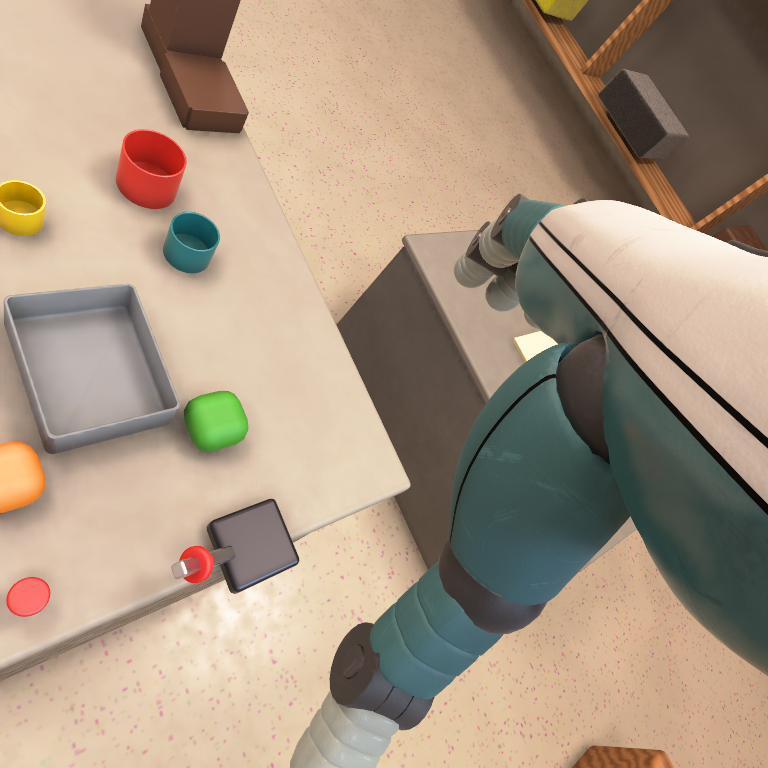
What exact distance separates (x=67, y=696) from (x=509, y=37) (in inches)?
183.86

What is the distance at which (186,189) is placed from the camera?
1.006 m

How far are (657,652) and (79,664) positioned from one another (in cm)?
208.6

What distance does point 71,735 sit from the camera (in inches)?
50.37

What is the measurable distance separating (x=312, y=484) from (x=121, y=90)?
78.6cm

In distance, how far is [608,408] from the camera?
7.8 centimetres

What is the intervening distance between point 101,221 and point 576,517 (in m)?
0.973

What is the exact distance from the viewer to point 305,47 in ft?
9.398

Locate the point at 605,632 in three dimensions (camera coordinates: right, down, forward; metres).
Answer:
(0.851, 0.955, 2.200)

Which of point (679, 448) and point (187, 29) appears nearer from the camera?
point (679, 448)

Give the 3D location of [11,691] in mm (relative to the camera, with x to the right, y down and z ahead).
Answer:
(-820, 677, 1260)

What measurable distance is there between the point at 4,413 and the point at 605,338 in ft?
2.644

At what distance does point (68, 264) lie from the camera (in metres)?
0.838

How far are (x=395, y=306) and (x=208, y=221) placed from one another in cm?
88.7

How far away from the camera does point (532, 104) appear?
3915mm

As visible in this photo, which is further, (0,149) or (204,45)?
(204,45)

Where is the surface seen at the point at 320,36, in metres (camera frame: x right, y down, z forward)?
(-0.330, -1.806, 2.974)

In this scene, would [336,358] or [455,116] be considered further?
[455,116]

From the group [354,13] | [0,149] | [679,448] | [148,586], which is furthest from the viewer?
[354,13]

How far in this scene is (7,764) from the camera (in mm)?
1207

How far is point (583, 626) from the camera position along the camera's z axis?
215.8cm

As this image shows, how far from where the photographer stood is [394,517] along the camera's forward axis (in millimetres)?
1946

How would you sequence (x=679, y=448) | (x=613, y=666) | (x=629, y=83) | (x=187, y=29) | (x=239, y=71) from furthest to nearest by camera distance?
(x=629, y=83), (x=239, y=71), (x=613, y=666), (x=187, y=29), (x=679, y=448)
